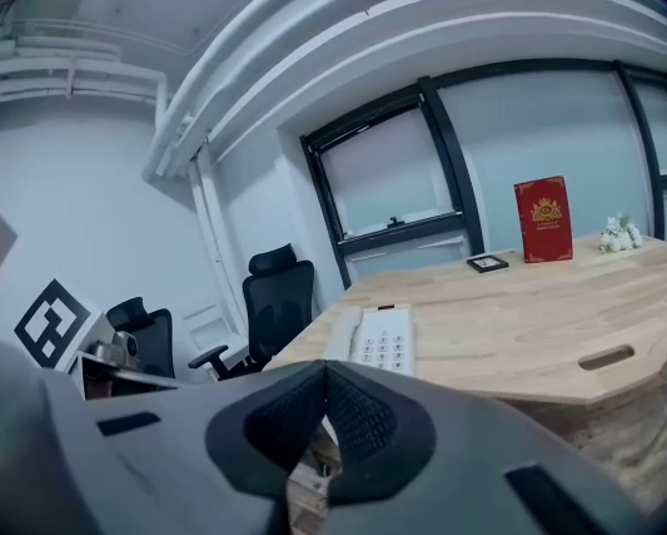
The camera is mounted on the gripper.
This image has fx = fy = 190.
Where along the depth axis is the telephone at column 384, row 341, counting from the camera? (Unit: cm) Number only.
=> 32.9
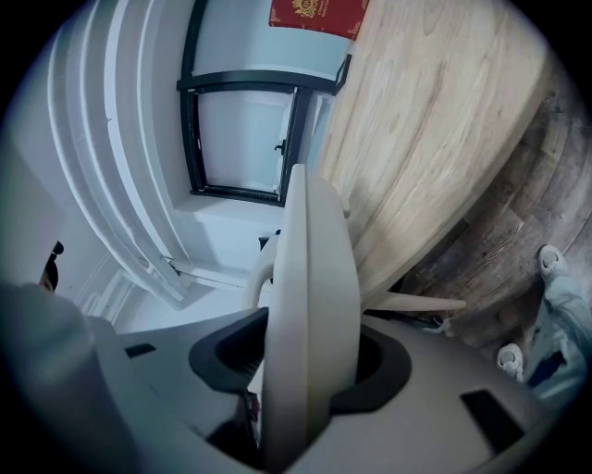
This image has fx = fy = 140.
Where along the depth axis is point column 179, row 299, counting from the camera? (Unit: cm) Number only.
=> 137.3
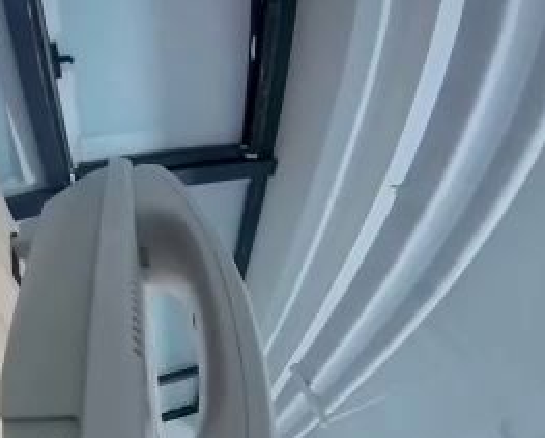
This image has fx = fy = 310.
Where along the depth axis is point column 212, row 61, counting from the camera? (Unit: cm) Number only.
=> 116.4
